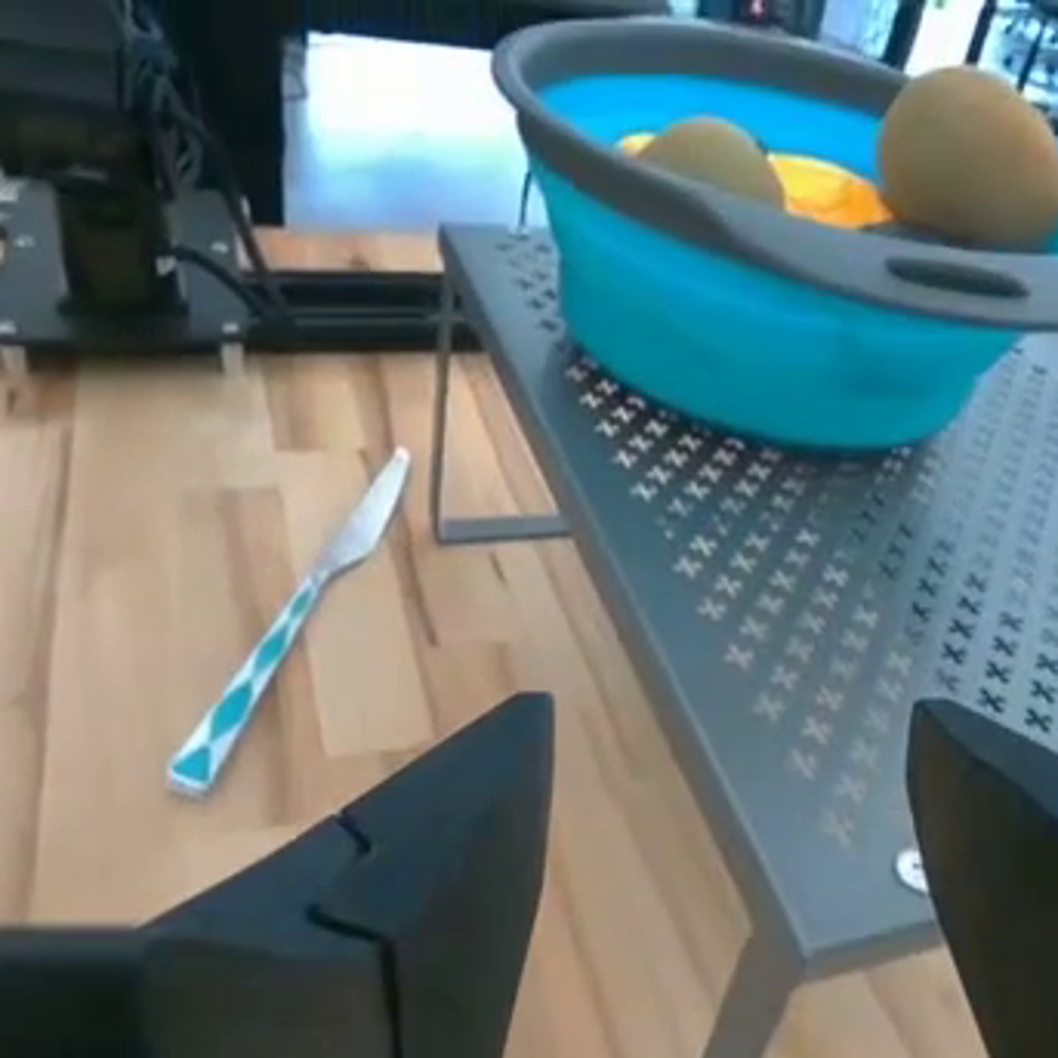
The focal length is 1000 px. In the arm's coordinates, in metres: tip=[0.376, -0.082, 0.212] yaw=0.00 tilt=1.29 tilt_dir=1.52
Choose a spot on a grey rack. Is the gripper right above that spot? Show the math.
Grey rack: at (1037, 661)
Going straight down, the gripper lands: below the picture
Error right in the picture ≈ 0.097 m
Error up in the picture ≈ 0.108 m
Picture right, in the arm's axes = (cos(yaw), sin(yaw)) = (cos(0.00), sin(0.00)) = (1.000, 0.000)
Picture up, in the arm's axes = (-sin(yaw), cos(yaw)) = (0.000, 1.000)
Move = error right · picture right + error up · picture up = 0.097 · (1.000, 0.000) + 0.108 · (0.000, 1.000) = (0.097, 0.108) m
New position = tip + move = (0.376, -0.082) + (0.097, 0.108) = (0.473, 0.026) m
Distance to move = √(0.097² + 0.108²) = 0.145 m
Lined up (within 0.02 m)? 0.145 ≥ 0.02, so no
